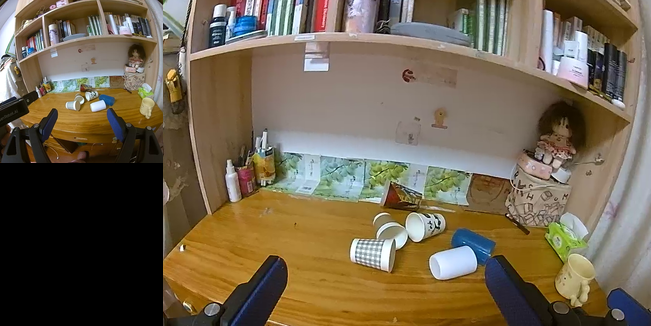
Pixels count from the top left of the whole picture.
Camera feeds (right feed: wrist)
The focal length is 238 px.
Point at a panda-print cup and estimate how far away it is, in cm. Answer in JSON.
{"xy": [425, 226], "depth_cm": 55.5}
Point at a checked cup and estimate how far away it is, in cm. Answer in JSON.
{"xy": [372, 253], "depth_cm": 45.6}
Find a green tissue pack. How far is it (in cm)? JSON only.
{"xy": [566, 240], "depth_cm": 51.9}
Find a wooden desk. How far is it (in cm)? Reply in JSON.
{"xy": [314, 290], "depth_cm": 41.7}
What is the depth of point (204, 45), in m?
0.39
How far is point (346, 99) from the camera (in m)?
0.69
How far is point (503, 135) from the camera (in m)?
0.70
